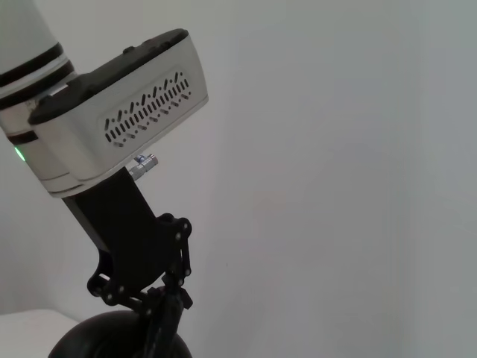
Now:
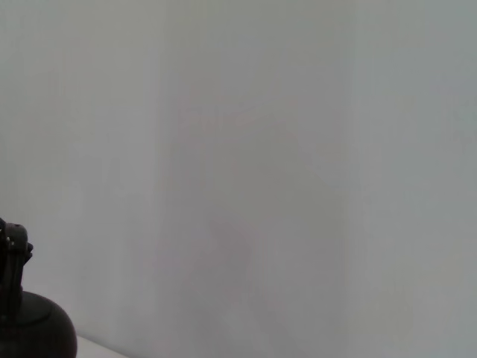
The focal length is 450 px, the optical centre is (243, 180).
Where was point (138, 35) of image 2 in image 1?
[203, 50]
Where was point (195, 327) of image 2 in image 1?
[247, 342]
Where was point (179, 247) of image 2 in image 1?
[234, 259]
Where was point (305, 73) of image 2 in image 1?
[375, 89]
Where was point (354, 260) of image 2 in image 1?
[422, 282]
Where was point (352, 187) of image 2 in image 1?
[422, 206]
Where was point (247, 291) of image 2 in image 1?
[304, 308]
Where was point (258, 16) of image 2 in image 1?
[327, 33]
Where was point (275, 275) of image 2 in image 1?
[335, 293]
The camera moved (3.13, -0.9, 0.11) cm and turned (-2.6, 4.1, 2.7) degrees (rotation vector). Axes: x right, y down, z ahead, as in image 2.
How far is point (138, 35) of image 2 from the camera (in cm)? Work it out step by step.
Match in image 1: (203, 50)
Lens distortion: small
With the camera's turn undone = (203, 50) rotated by (2.6, -4.1, -2.7) degrees = (163, 29)
Shift in x = 163 - 138 = 25 px
Pixels from centre = 163 - 243 = -80 px
Depth = (focal length * move right - pixels from centre * move ahead) / shift = (450 * 3.13 - (-80) * 0.11) / 25 = (1408.5 - (-8.8)) / 25 = 1417.3 / 25 = 56.7 cm
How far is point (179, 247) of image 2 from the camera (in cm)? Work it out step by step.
Match in image 1: (234, 259)
Lens distortion: small
With the camera's turn undone = (234, 259) rotated by (2.6, -4.1, -2.7) degrees = (205, 239)
Shift in x = 205 - 179 = 26 px
Pixels from centre = 205 - 243 = -38 px
Depth = (focal length * move right - pixels from centre * move ahead) / shift = (450 * 3.13 - (-38) * 0.11) / 26 = (1408.5 - (-4.18)) / 26 = 1412.68 / 26 = 54.3 cm
